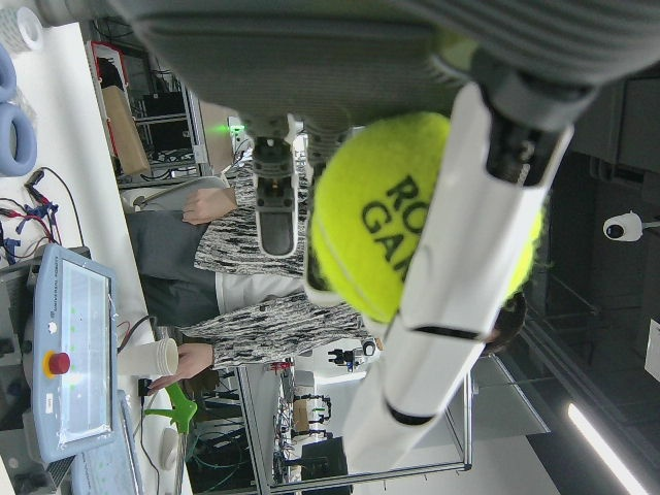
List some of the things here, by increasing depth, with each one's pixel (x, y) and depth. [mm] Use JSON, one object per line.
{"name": "blue ring", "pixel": [11, 116], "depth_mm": 680}
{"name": "blue ring", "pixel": [7, 72], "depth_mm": 685}
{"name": "white tape roll", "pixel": [21, 29], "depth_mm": 768}
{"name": "green clamp", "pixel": [184, 409], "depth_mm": 1195}

